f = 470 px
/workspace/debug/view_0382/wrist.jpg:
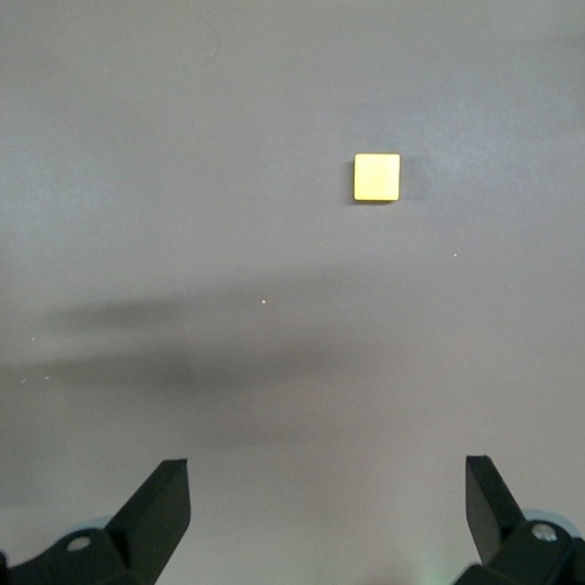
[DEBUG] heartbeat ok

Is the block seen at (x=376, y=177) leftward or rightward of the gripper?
Right, that's it.

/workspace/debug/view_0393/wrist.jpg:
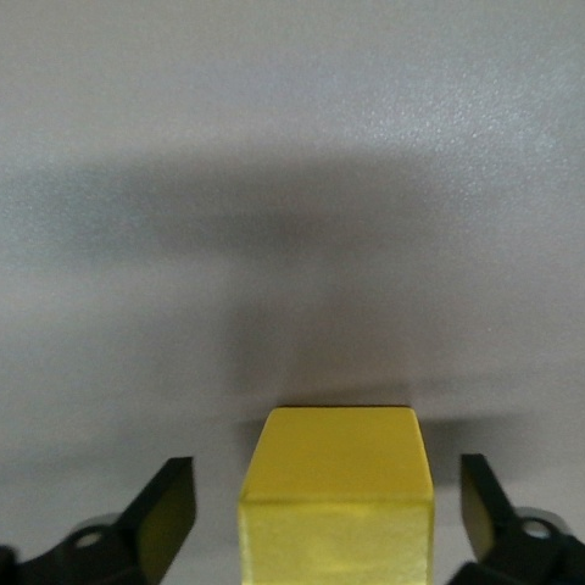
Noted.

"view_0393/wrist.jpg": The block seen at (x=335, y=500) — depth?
About 4.6 inches.

